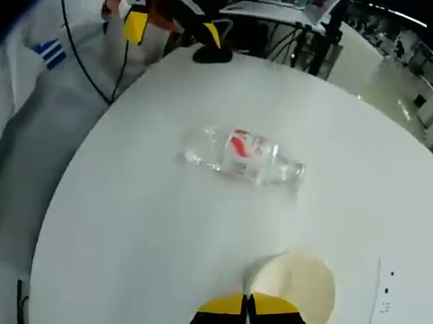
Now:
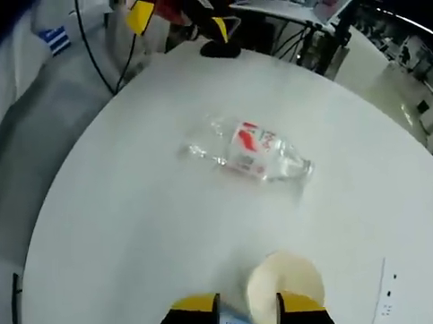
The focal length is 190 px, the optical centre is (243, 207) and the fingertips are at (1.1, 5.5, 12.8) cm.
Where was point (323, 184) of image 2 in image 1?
[319, 184]
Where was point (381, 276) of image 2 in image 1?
[378, 273]
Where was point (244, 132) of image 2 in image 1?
[236, 138]
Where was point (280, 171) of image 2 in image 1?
[274, 174]
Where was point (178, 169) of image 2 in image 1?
[177, 175]
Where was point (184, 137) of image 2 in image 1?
[180, 144]
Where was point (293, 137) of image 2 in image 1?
[287, 139]
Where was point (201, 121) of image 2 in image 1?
[196, 127]
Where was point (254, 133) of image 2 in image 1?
[245, 140]
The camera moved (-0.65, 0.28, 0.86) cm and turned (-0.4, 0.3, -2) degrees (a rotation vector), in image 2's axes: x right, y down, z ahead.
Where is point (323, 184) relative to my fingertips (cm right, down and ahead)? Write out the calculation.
Same point in image 1: (319, 184)
Lens distortion: small
Without the rotation = (319, 184) rotated by (0.4, -0.3, 2) degrees = (319, 185)
Disparity in x = 319 − 323 = -4 px, too small to triangulate
Depth by eye ≈ 27.0 cm
Right of the camera ≈ 12.1 cm
Down from the camera ≈ -3.6 cm
From the fingertips = (right, down, depth) − fingertips = (12.1, -3.6, 27.0) − (1.1, 5.5, 12.8) = (11.0, -9.1, 14.2) cm
Between the fingers? no
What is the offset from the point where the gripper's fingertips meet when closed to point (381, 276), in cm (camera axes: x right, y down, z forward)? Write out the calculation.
Same point in image 1: (378, 273)
Lens distortion: too large to triangulate
Depth by eye ≈ 23.3 cm
Right of the camera ≈ 22.3 cm
Down from the camera ≈ 11.1 cm
From the fingertips = (right, down, depth) − fingertips = (22.3, 11.1, 23.3) − (1.1, 5.5, 12.8) = (21.2, 5.6, 10.5) cm
Between the fingers? no
